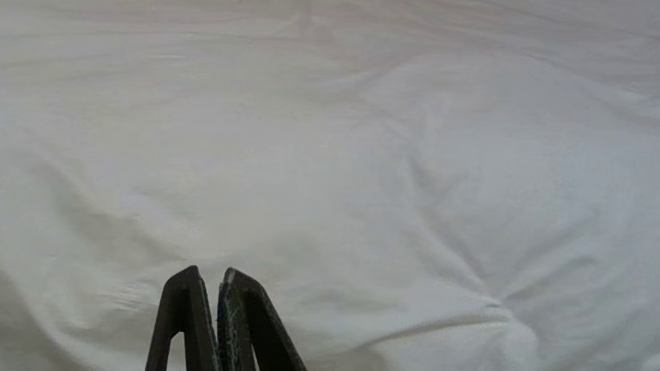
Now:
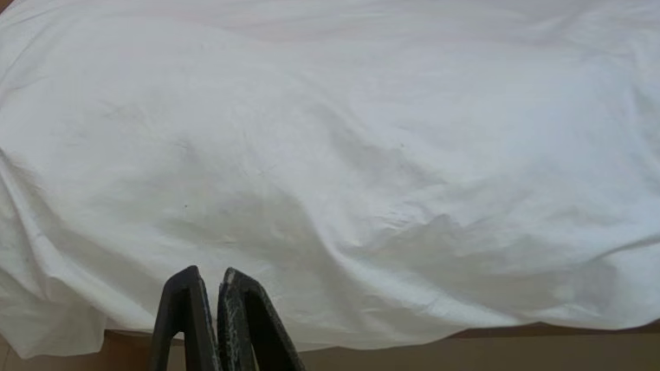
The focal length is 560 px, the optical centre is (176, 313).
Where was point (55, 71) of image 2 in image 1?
out of view
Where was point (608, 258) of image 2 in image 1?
[374, 348]
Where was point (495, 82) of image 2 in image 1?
[262, 143]
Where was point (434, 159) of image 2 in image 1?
[172, 232]
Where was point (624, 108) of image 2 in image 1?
[399, 180]
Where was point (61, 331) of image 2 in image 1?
out of view
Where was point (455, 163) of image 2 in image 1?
[196, 237]
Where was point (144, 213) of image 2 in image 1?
out of view
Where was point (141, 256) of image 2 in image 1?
out of view
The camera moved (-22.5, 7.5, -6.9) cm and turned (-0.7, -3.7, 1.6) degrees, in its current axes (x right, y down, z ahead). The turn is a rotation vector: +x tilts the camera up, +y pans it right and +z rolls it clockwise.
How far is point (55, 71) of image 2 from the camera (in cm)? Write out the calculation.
Same point in image 1: out of view, so can't triangulate
Estimated depth: about 56.6 cm
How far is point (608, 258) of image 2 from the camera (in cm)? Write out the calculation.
Same point in image 1: (374, 348)
Lens distortion: small
Corrected for the turn = (374, 348) rotated by (0.7, 3.7, -1.6) degrees = (416, 336)
Shift in x = 416 - 608 = -192 px
Pixels from centre = 416 - 176 = 240 px
Depth = (focal length * move right - pixels from centre * move ahead) / shift = (560 * (-22.5) - 240 * (-6.9)) / (-192) = (-12600 - (-1656)) / (-192) = -10944 / (-192) = 57.0 cm
